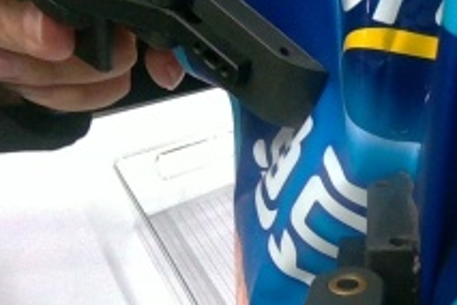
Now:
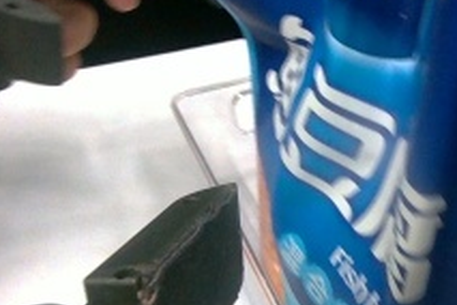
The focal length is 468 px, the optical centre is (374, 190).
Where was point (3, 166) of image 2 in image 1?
out of view
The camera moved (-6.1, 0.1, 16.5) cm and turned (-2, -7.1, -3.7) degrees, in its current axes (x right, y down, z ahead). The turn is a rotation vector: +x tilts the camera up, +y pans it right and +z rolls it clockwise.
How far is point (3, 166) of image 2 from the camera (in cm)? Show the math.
Same point in image 1: out of view, so can't triangulate
Estimated depth ~ 32.8 cm
